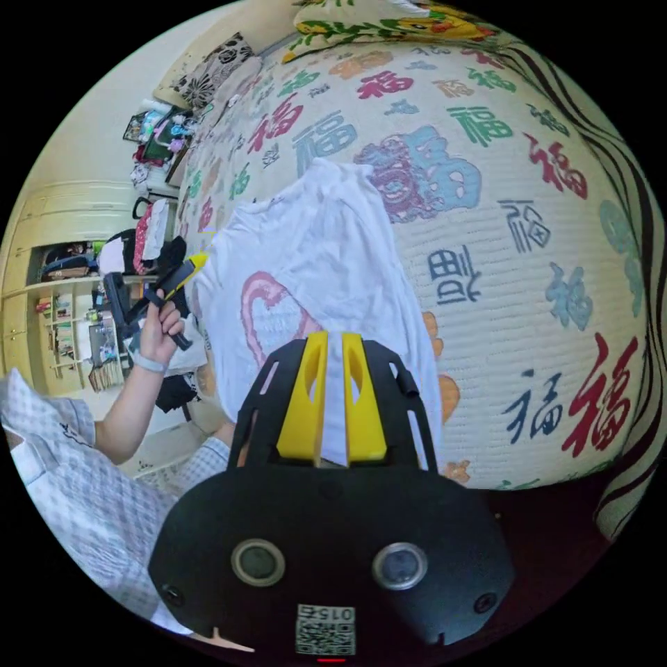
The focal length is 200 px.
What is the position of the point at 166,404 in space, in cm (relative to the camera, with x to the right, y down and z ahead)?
(-66.2, 26.1, 59.6)

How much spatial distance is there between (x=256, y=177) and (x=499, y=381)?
56.8cm

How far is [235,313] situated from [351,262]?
289 mm

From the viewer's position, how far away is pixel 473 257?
0.172m

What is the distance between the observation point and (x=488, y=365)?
17.7 cm

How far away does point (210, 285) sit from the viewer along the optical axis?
0.460 m

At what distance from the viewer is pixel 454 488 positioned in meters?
0.041

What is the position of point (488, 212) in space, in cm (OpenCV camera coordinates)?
(17.8, -14.3, 15.2)

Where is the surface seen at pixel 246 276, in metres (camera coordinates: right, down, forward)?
(-0.173, -0.125, 0.366)

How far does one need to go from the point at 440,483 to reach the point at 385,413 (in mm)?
33

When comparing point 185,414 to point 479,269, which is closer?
point 479,269

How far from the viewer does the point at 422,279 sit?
0.204m

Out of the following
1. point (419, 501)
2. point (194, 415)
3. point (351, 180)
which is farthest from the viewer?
point (194, 415)

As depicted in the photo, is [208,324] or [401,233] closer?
[401,233]

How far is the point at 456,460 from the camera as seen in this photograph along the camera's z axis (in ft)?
0.661

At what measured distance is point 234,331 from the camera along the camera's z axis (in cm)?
41.3

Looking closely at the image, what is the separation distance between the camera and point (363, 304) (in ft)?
0.802

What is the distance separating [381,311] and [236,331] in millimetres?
324

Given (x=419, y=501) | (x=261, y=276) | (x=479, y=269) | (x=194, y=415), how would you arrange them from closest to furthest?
(x=419, y=501), (x=479, y=269), (x=261, y=276), (x=194, y=415)

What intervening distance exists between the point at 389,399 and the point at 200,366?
714 millimetres

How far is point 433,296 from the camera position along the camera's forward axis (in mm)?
201

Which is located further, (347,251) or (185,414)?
(185,414)

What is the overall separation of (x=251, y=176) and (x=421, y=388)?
1.776 feet
